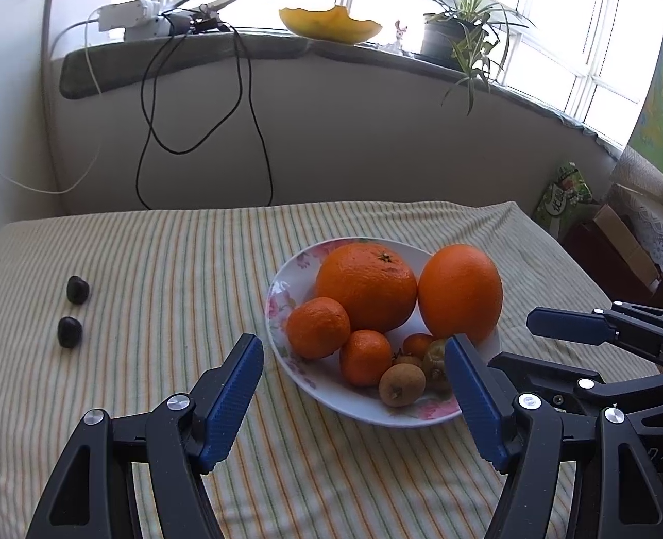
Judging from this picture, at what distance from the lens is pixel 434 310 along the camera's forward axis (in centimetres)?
20.5

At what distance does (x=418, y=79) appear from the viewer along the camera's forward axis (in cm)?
47.4

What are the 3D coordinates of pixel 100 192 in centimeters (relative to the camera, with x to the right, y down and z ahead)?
(-41.1, -12.9, 43.9)

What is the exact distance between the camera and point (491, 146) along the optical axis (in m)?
0.602

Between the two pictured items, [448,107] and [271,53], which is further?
[448,107]

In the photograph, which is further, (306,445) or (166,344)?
(166,344)

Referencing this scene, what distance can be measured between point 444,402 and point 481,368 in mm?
104

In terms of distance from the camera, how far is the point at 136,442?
0.064 meters

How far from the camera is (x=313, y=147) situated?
0.523 metres

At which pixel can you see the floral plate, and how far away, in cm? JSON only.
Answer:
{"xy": [278, 295], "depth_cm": 22.4}

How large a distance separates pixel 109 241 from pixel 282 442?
0.263 m

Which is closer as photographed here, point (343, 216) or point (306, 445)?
point (306, 445)

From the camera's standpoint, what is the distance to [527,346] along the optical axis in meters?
0.249

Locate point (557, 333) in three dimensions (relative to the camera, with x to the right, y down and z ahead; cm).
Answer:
(13.9, 4.2, 15.7)

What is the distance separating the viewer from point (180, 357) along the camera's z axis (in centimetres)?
20.3

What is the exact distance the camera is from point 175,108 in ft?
1.313

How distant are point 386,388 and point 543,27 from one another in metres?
1.919

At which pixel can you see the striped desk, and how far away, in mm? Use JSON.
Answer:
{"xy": [165, 274], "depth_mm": 258}

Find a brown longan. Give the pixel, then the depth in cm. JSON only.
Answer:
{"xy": [402, 386], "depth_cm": 16.9}

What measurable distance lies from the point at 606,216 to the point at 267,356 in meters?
0.864
